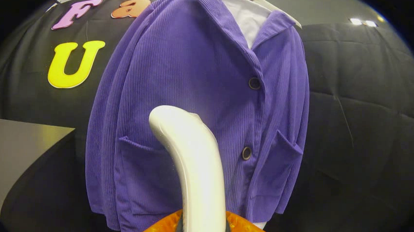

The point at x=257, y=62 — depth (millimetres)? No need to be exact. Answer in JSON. {"estimate_mm": 217}
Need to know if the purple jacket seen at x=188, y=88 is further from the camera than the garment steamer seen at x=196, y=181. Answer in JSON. {"estimate": true}
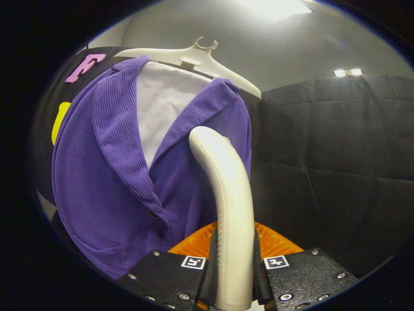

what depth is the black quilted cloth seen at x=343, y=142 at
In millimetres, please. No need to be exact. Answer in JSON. {"estimate_mm": 320}
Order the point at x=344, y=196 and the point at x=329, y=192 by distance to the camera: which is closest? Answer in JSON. {"estimate": "point at x=344, y=196"}
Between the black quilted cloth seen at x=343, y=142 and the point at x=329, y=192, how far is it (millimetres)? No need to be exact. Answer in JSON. {"estimate_mm": 215}
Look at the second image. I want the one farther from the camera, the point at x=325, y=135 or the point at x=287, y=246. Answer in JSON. {"estimate": "point at x=325, y=135"}
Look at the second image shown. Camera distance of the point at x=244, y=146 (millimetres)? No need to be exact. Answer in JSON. {"estimate_mm": 241}
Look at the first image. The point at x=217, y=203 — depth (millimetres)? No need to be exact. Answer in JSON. {"estimate_mm": 97}
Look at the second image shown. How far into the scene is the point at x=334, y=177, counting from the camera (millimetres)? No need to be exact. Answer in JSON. {"estimate_mm": 329}
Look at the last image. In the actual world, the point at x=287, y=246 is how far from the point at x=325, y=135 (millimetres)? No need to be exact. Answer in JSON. {"estimate_mm": 538}
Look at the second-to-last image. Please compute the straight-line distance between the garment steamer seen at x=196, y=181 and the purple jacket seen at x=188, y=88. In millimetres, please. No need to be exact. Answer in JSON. {"estimate_mm": 148}
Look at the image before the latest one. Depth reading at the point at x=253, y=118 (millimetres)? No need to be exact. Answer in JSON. {"estimate_mm": 233}
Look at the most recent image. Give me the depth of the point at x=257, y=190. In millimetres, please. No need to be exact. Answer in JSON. {"estimate_mm": 641}
